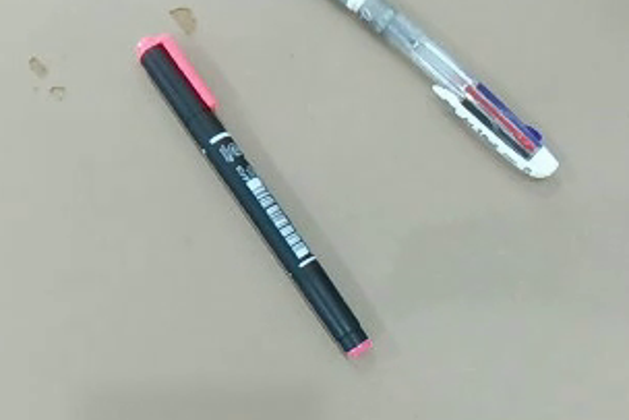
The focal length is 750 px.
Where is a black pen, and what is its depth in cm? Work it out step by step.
Pixel: (160, 56)
Opposite edges: (148, 38), (363, 352)
Size in pixels = √((363 − 148)² + (352 − 38)²) = 381 px
Physical size ≈ 13.2 cm
Depth = focal length × physical size ÷ size in pixels = 750 × 13.2 ÷ 381 = 26.0 cm
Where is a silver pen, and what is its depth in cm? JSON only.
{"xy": [514, 139], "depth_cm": 23.6}
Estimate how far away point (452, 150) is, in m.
0.24
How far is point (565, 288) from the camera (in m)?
0.23
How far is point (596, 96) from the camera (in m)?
0.24
